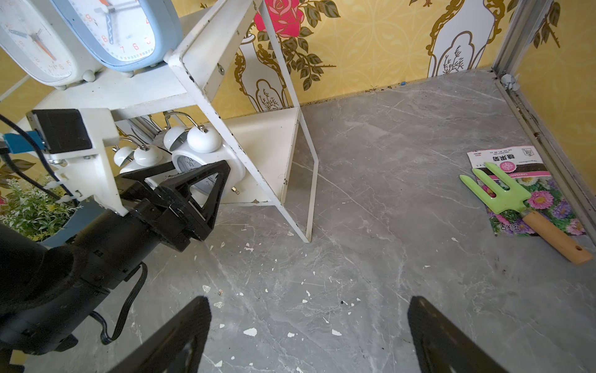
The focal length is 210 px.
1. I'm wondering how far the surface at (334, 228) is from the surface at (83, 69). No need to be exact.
434 millimeters
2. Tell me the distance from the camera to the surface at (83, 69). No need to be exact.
255 millimeters
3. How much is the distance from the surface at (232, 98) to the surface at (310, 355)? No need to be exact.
735 millimeters
